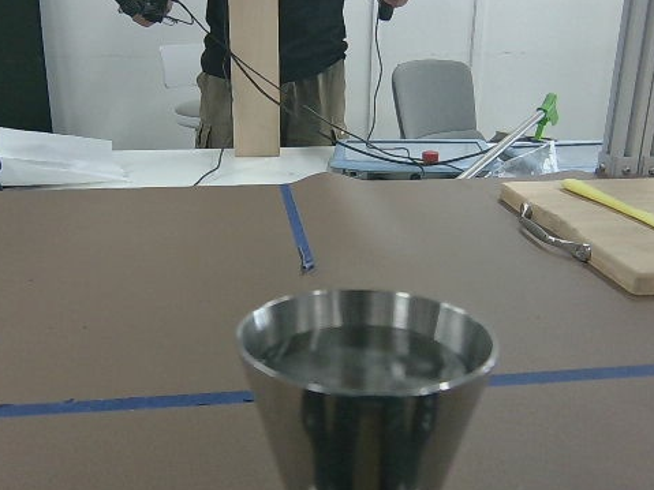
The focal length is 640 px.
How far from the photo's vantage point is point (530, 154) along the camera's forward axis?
3.468 feet

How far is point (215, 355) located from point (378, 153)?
887 mm

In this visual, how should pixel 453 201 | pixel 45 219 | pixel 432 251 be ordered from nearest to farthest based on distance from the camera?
pixel 432 251 < pixel 45 219 < pixel 453 201

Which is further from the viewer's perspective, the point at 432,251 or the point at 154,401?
the point at 432,251

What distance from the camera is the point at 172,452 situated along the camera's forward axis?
0.283 m

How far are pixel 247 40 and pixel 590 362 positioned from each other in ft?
3.354

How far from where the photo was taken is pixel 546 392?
12.97 inches

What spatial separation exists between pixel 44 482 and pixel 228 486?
7.7 cm

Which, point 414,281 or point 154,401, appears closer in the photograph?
point 154,401

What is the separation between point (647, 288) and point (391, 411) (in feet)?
1.123

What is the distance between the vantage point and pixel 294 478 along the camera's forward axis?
176 millimetres

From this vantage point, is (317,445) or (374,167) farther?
(374,167)

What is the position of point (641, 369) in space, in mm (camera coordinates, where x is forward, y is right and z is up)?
(351, 170, -67)

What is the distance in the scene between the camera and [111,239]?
532 mm

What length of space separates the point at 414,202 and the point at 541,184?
130mm

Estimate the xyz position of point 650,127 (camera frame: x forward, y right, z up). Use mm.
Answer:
(704, 356, 130)

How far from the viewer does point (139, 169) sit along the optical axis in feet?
3.917

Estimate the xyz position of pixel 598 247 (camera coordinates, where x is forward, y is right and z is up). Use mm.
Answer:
(479, 202, -2)

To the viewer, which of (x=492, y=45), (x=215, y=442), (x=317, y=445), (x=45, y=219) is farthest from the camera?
(x=492, y=45)

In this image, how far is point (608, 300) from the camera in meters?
0.431

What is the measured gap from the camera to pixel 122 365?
350 millimetres

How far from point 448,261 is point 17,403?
0.312 m

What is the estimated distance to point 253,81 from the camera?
1.203 meters
